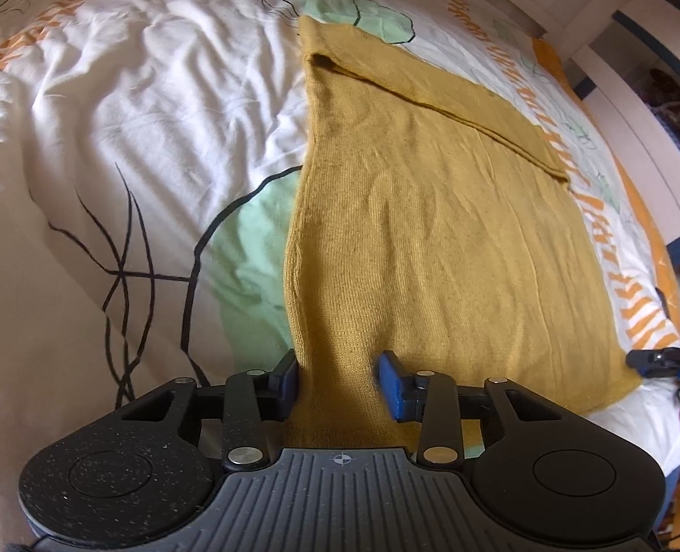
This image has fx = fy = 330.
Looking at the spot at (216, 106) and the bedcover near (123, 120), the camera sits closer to the bedcover near (123, 120).
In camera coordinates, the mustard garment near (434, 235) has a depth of twenty-two centimetres.
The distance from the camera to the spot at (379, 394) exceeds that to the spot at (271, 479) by nine centimetres.
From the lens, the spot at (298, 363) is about thirteen centimetres away.
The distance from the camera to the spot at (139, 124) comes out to sixteen centimetres.
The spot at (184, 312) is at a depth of fourteen centimetres.
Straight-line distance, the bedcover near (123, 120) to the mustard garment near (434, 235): twenty-two centimetres.
